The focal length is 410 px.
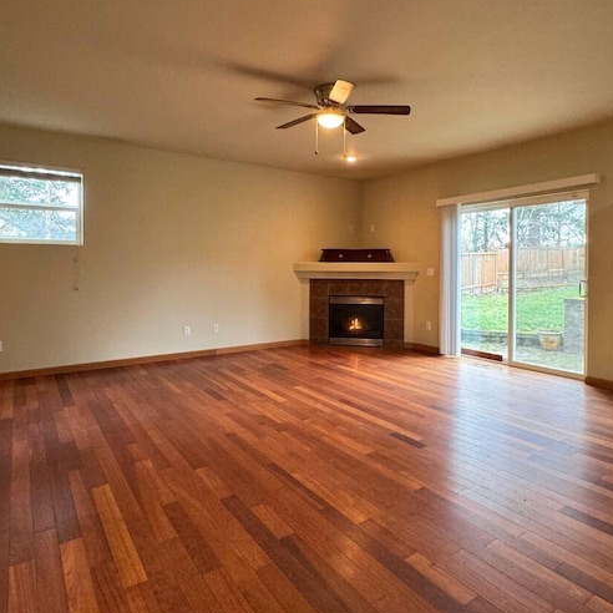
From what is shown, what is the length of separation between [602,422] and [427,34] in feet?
10.5

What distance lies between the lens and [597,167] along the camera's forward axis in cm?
406

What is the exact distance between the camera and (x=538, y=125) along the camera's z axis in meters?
4.05

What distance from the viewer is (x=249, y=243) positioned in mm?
6061

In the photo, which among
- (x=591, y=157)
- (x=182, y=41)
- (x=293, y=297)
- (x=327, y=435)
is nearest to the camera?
(x=182, y=41)

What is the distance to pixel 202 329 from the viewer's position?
19.0 ft

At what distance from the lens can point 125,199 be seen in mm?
5045

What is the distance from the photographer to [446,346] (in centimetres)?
576

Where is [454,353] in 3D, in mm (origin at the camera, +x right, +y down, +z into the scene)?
(2070, 630, 5737)

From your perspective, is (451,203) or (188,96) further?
(451,203)

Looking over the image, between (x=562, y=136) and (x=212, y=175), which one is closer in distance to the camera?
(x=562, y=136)

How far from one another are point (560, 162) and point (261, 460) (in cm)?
440

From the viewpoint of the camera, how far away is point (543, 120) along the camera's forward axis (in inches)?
153

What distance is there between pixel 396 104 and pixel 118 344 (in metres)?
4.24

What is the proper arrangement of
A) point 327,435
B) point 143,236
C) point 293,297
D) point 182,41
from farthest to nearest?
point 293,297 > point 143,236 > point 327,435 > point 182,41

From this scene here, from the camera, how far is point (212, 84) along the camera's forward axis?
318 cm

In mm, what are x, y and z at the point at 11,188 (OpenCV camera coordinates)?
(-3238, -1313, 4483)

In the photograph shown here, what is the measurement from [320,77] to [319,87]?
98mm

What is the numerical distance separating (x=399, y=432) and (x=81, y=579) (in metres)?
2.10

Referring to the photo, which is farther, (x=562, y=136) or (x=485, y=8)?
(x=562, y=136)

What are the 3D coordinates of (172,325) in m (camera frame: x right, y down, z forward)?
(-1.79, 0.23, 5.56)

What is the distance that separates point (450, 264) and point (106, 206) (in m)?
4.53

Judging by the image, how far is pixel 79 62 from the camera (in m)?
2.87
